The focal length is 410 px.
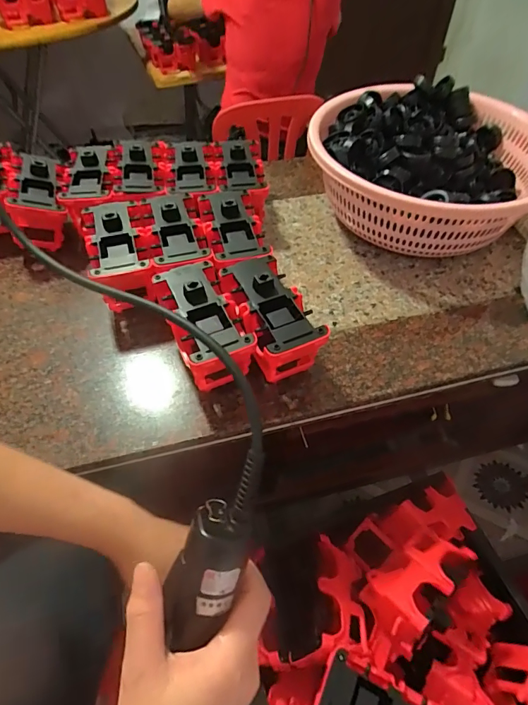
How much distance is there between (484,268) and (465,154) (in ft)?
0.65

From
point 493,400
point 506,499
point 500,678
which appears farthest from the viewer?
point 506,499

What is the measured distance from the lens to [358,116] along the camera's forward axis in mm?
732

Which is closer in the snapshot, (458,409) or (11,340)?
(11,340)

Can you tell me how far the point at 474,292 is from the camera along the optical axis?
0.64m

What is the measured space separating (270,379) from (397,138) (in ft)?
1.54

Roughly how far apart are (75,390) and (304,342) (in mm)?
293

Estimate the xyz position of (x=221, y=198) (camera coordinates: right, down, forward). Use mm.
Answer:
(-64, -229, 611)

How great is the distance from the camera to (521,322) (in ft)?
1.99

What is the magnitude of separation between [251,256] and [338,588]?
0.47 m

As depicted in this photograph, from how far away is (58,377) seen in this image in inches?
20.64

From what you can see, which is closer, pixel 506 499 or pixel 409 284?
pixel 409 284

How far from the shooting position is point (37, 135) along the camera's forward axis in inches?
75.62

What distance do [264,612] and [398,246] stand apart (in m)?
0.56

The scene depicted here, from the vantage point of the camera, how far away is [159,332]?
0.57 meters

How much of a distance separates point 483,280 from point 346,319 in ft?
0.82

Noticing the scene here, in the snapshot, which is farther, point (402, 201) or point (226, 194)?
point (226, 194)

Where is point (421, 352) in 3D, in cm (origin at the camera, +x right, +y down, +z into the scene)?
(21.7, 0.0, 56.6)

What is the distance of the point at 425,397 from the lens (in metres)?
0.77

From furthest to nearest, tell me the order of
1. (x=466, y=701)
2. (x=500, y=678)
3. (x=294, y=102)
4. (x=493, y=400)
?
(x=294, y=102) → (x=493, y=400) → (x=500, y=678) → (x=466, y=701)

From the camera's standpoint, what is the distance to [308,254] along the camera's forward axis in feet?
2.26

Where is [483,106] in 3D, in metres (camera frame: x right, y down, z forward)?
(0.400, -0.448, 0.747)

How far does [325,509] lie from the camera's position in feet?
3.95
